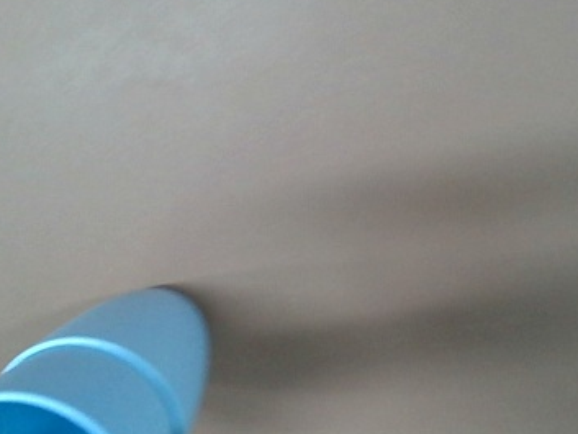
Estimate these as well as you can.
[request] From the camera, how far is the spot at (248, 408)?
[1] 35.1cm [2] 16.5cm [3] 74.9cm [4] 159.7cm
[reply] [1]
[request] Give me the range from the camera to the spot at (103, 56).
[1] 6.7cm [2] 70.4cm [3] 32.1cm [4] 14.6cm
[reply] [3]
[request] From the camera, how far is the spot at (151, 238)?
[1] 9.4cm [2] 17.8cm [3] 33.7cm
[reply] [3]
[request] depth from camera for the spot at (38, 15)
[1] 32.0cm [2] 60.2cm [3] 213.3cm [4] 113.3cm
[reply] [1]
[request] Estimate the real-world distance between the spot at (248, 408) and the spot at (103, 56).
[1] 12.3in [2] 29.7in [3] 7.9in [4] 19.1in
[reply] [3]
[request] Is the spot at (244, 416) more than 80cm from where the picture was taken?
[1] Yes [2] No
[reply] [2]
